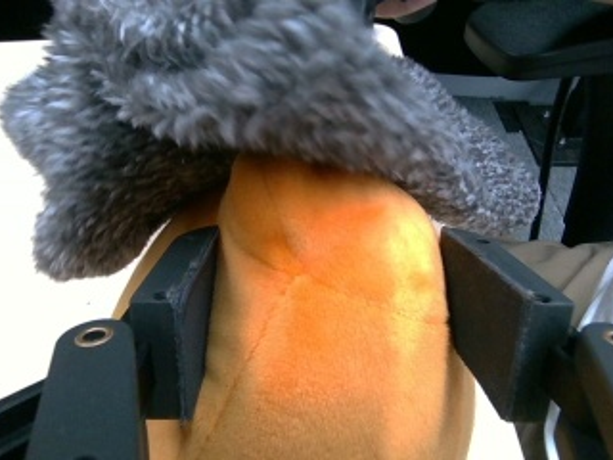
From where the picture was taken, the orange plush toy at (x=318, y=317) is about 8 centimeters away.
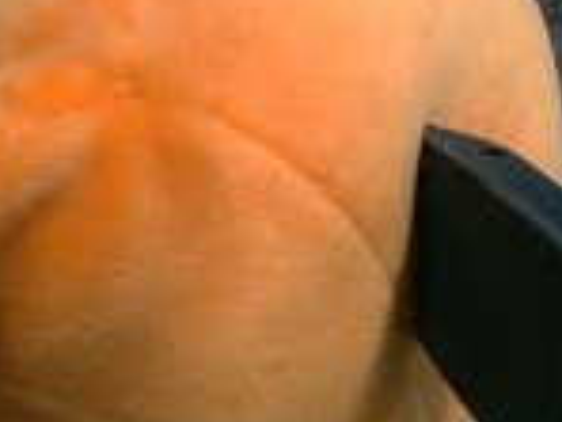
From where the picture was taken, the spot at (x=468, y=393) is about 9 centimeters away.
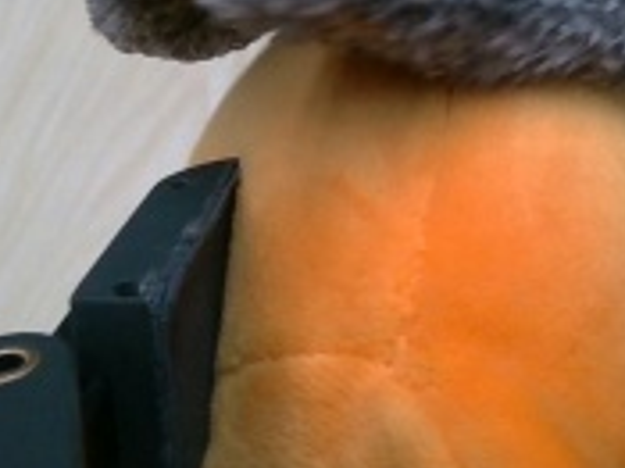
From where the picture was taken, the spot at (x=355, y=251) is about 8 centimeters away.
